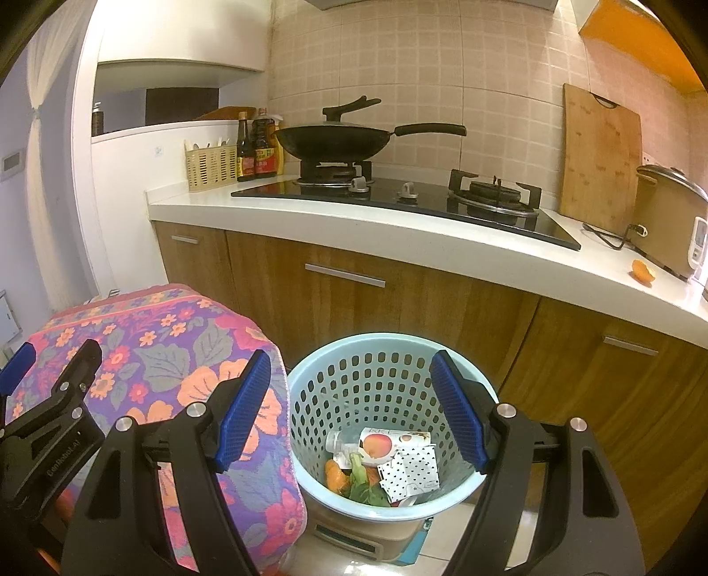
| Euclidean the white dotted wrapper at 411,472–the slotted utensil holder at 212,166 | 96.3 centimeters |
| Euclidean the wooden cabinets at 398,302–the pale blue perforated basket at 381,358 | 9.1 centimeters |
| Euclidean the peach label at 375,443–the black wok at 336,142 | 61.2 centimeters |
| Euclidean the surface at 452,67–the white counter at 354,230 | 74.5 centimeters |
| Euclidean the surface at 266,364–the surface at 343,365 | 30.1 centimeters |
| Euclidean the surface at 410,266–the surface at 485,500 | 35.4 centimeters |
